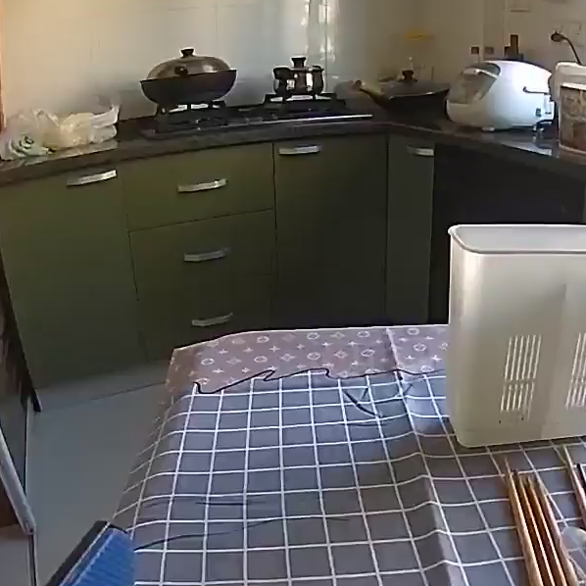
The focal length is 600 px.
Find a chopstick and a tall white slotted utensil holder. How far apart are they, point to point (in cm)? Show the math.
Chopstick: at (531, 558), depth ≈ 34.5 cm
Tall white slotted utensil holder: at (542, 301), depth ≈ 39.7 cm
Gap in the image plane ≈ 16.1 cm
Depth gap = 39.7 − 34.5 = 5.2 cm
Straight-line distance = √(gap in the image plane² + depth gap²) = √(16.1² + 5.2²) = 16.9 cm
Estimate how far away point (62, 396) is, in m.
1.77
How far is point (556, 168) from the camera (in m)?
1.28
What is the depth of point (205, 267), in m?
1.82
